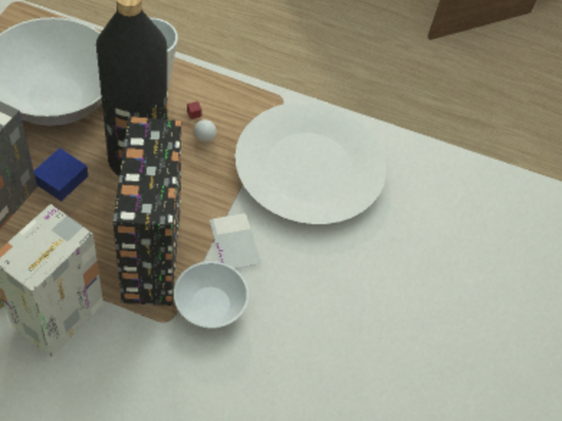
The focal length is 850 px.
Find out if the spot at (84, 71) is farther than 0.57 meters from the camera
Yes.
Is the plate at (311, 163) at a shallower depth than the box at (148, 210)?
No.
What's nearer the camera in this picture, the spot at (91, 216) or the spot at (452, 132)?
The spot at (91, 216).
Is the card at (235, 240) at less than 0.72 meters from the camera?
No.
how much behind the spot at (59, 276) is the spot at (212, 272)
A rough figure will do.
Approximately 0.18 meters.
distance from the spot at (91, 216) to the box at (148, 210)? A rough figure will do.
Approximately 0.25 meters.
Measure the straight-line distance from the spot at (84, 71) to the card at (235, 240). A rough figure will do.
Approximately 0.38 meters.
